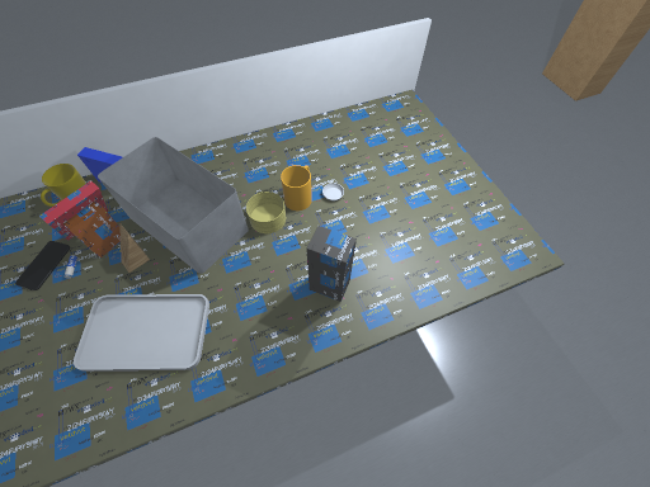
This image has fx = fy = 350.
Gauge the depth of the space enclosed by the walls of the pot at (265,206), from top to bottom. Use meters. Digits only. 0.056
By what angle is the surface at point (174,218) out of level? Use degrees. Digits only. 0
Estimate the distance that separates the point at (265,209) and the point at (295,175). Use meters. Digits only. 0.142
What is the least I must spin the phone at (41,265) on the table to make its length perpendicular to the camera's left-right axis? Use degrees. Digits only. 15
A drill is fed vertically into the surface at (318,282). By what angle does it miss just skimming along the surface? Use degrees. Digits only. 0
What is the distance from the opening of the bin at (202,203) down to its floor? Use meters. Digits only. 0.182
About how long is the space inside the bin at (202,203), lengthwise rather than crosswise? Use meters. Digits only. 0.335
